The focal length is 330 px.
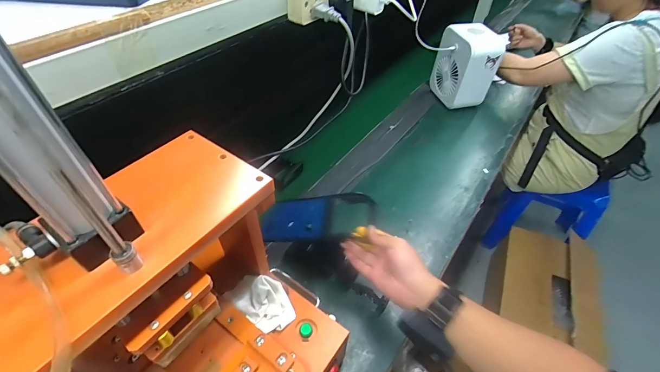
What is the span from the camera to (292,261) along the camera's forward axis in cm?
62.4

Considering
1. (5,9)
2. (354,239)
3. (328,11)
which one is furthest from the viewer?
(354,239)

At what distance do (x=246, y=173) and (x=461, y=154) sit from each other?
80.4 cm

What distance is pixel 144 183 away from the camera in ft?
0.957

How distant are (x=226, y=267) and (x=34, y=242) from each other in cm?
29.0

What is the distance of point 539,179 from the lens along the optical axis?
133.9cm

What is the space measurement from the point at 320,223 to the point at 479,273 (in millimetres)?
1317

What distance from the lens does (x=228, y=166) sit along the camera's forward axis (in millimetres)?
311

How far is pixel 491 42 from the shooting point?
1.013 metres

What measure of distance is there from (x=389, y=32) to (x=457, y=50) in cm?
22.3

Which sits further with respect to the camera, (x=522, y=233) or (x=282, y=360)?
(x=522, y=233)

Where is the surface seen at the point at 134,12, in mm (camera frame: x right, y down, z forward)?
(-190, -168, 316)

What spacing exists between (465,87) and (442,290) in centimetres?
80.3

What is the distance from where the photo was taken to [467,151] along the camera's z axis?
3.194 ft

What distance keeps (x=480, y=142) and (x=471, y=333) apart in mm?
744

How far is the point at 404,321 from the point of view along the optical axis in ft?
1.361

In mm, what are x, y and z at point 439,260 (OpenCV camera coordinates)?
(223, 151, 662)

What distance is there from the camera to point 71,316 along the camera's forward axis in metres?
0.217

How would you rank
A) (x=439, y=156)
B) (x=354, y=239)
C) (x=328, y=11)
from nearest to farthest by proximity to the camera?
(x=328, y=11), (x=354, y=239), (x=439, y=156)

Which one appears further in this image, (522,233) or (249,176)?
(522,233)

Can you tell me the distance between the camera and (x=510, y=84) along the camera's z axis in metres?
1.247

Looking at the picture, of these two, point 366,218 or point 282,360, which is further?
point 366,218

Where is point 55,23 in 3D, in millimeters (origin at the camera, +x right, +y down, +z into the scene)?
(-298, -177, 353)
